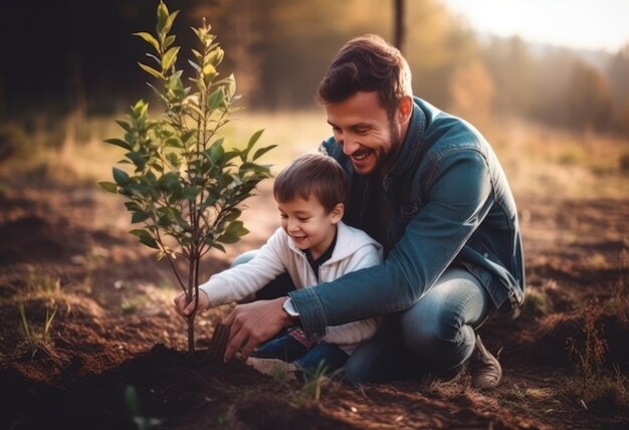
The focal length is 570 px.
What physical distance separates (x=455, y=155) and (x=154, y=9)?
68.3 ft

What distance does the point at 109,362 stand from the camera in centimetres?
268

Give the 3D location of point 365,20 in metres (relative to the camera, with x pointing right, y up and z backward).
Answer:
(2.60, 9.96, -29.09)

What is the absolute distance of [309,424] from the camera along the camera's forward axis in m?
1.98

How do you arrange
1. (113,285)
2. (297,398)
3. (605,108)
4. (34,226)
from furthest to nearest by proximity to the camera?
(605,108) > (34,226) > (113,285) > (297,398)

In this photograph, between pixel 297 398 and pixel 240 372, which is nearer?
pixel 297 398

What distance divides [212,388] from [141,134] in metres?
1.08

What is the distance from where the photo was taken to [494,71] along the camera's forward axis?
34625 millimetres

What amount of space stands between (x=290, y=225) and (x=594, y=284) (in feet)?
9.08

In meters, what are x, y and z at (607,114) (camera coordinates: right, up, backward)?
(12.99, 4.48, -25.17)

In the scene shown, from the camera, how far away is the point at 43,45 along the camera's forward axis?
21531mm

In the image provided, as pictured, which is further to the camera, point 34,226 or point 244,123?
point 244,123

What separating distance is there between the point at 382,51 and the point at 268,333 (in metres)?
1.47

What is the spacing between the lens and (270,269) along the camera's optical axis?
3014mm

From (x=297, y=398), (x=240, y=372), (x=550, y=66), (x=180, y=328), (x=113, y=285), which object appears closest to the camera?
(x=297, y=398)

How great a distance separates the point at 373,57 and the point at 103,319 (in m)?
2.40

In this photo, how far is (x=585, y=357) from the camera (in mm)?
3131

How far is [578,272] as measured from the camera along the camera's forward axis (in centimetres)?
461

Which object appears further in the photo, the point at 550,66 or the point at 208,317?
the point at 550,66

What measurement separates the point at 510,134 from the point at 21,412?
1723cm

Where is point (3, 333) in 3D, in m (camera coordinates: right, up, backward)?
(-1.81, -0.69, -3.30)

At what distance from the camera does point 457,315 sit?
8.67ft

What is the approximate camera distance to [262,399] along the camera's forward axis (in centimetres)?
214
